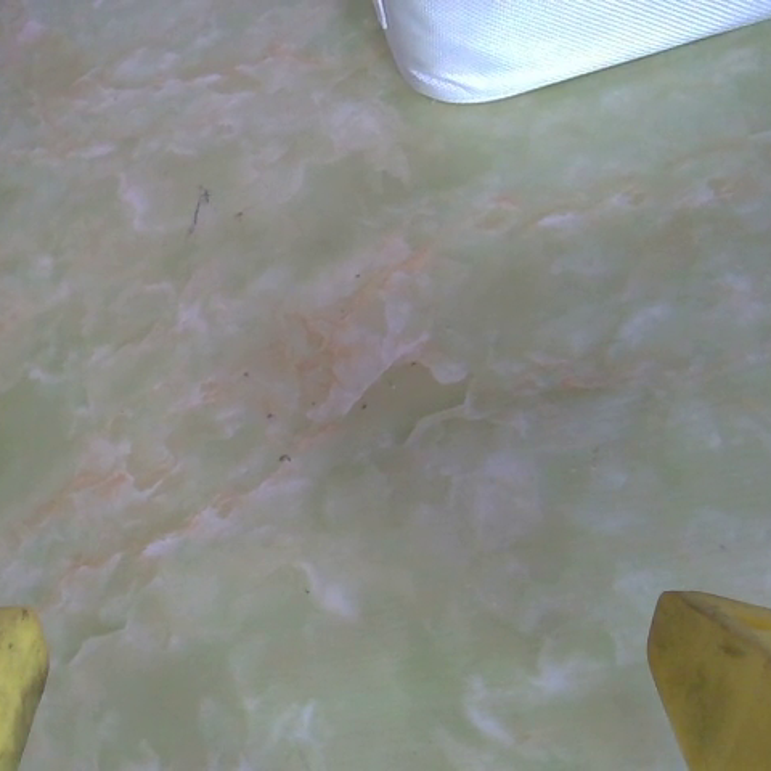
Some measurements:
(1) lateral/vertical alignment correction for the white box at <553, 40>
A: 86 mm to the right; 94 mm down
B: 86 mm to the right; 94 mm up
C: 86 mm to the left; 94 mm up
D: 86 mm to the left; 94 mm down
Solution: B
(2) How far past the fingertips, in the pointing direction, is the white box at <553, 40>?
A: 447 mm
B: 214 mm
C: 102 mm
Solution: B
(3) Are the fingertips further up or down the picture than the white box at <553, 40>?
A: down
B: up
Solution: A
